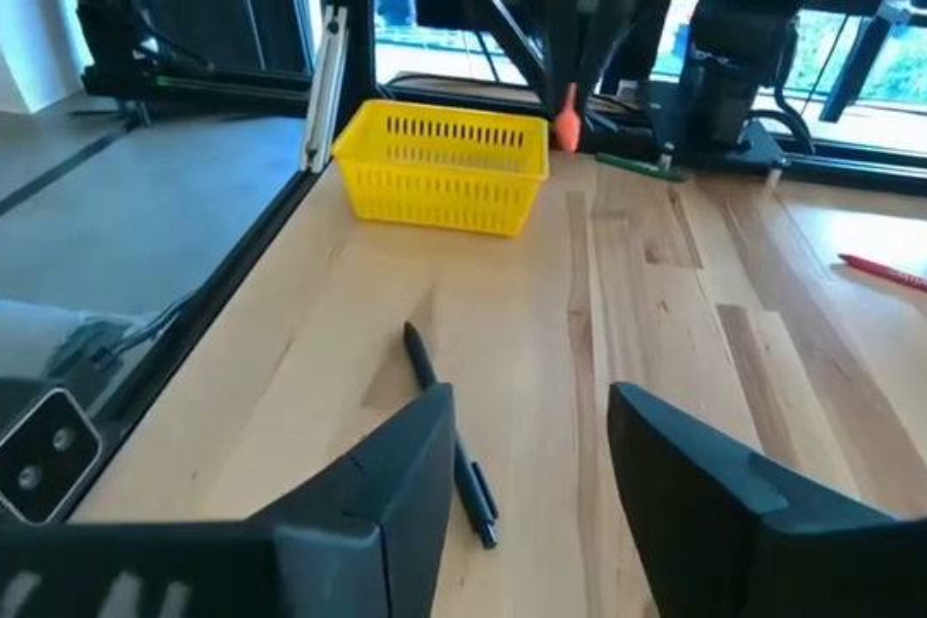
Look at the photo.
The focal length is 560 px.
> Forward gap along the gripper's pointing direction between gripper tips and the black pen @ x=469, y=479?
~11.5 cm
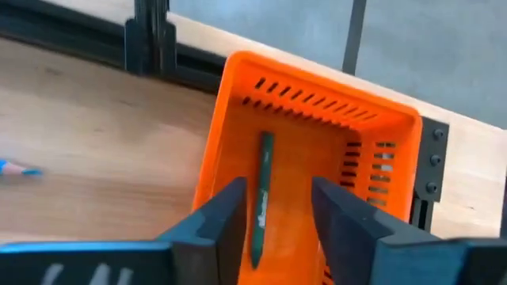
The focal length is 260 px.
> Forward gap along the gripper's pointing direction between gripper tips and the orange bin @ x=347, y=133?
~8.1 cm
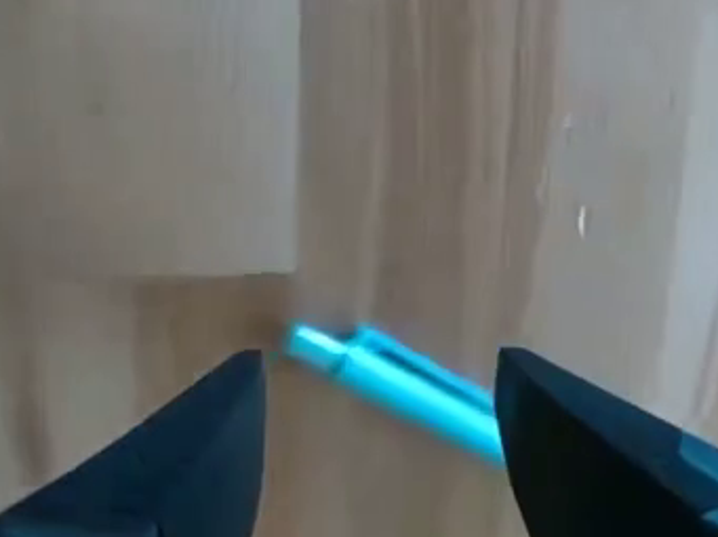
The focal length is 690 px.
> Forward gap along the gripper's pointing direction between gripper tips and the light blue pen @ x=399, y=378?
~2.9 cm
